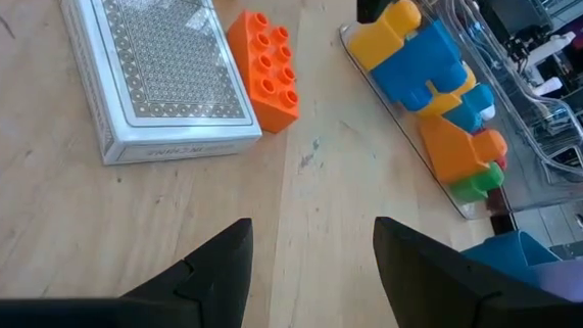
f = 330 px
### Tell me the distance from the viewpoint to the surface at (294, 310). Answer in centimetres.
~14.8 cm.

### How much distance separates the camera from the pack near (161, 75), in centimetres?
~13.0 cm.

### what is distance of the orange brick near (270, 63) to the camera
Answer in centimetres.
~17.6 cm.

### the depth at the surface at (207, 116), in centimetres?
~13.7 cm.

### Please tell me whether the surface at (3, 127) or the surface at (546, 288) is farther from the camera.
The surface at (546, 288).

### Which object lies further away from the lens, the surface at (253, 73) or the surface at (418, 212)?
The surface at (418, 212).

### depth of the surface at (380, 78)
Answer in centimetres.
~31.2 cm.

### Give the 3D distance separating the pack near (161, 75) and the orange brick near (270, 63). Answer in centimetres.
~6.3 cm.

